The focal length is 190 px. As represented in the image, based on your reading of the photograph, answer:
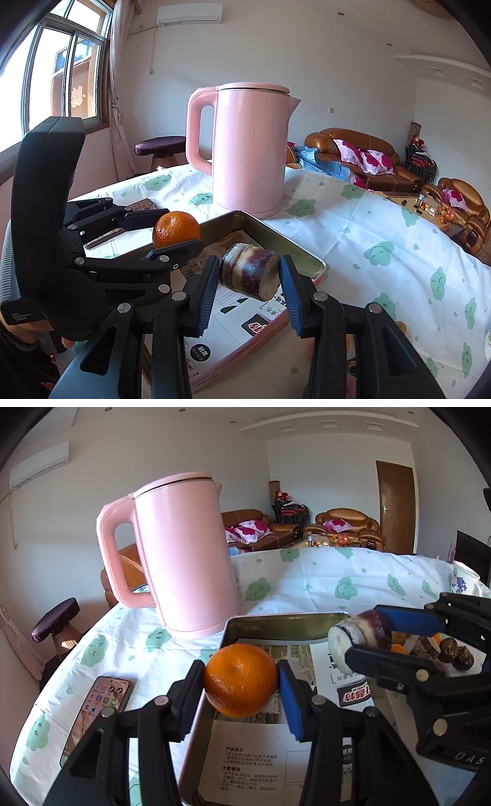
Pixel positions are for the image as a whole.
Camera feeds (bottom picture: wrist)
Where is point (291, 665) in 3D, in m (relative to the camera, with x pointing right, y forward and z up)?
(0.058, 0.202, -0.055)

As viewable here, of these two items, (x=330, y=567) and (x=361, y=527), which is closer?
(x=330, y=567)

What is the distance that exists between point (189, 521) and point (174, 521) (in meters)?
0.02

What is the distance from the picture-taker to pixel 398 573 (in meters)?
0.32

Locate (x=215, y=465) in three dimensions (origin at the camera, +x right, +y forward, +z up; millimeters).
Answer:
(-421, 2436, 2616)

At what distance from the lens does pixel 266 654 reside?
111 mm

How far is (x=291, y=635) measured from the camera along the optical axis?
0.744 feet

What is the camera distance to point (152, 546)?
0.682ft

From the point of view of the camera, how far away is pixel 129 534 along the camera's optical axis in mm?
1832

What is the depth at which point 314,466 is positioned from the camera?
289.6 centimetres

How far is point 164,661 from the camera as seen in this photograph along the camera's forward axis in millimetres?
234

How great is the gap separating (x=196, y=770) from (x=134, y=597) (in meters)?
0.23

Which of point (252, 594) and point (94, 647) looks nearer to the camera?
point (94, 647)

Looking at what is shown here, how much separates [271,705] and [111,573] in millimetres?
253

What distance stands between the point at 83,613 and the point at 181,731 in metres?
2.32

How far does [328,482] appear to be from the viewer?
2953 mm

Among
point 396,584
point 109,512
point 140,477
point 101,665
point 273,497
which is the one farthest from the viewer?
point 273,497
